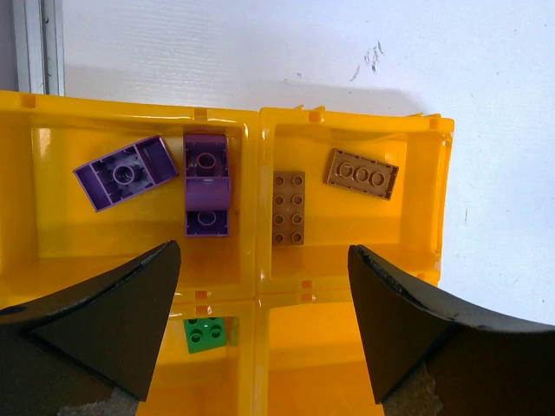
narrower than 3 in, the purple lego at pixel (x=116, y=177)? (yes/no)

Yes

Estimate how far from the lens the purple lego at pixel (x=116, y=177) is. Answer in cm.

22.1 cm

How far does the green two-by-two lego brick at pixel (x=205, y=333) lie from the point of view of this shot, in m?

0.276 m

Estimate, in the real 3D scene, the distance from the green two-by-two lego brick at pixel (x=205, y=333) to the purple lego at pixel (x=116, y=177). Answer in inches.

5.6 in

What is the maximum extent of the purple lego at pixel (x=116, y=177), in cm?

6.0 cm

